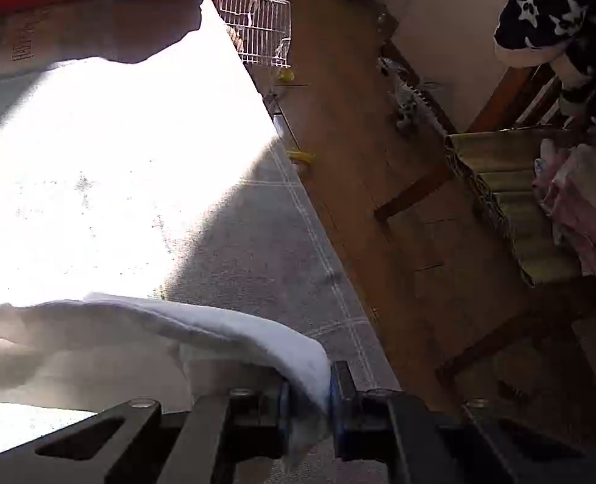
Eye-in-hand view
What's the distance between pixel 364,268 and pixel 298,150?
1) 0.378 meters 2) 0.738 meters
1) 0.378 meters

Using depth, how far is pixel 168,266 from pixel 376,111?
1) 2.011 meters 2) 1.193 meters
2) 1.193 meters

How much distance lies between pixel 559,50 and pixel 594,276, point to point?
1) 0.256 meters 2) 0.372 meters
2) 0.372 meters

How far is pixel 364,268 from where the picture was taken?
1) 1.999 meters 2) 7.085 meters 3) 3.764 meters 4) 1.062 meters
4) 1.062 meters

Which of these is closer to the viewer: pixel 298,150 or pixel 86,231?
1) pixel 86,231 2) pixel 298,150
1) pixel 86,231

Of pixel 168,266 and pixel 594,276, which is a longer way from the camera?
1) pixel 168,266 2) pixel 594,276
2) pixel 594,276

